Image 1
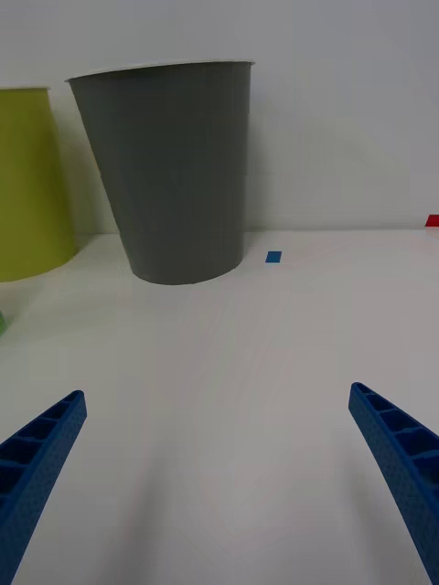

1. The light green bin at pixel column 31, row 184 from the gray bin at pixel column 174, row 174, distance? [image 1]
0.213 meters.
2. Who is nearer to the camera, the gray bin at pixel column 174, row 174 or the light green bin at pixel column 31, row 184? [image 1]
The gray bin.
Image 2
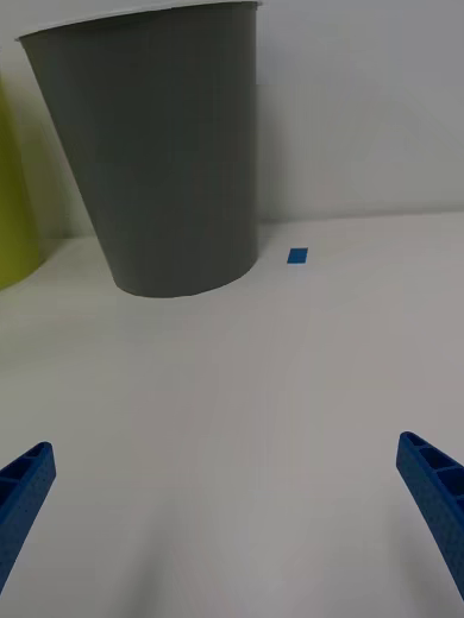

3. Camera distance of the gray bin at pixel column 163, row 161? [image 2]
0.373 meters.
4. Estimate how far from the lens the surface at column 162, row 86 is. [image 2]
0.342 meters.
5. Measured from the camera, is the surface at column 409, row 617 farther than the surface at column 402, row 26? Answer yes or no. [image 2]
No.
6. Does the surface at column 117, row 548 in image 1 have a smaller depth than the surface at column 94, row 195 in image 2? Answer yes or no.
Yes.
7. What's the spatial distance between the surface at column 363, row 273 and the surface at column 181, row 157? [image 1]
0.247 meters.
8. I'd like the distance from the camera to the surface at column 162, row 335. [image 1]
0.350 meters.
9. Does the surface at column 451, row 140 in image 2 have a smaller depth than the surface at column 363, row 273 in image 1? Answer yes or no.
No.
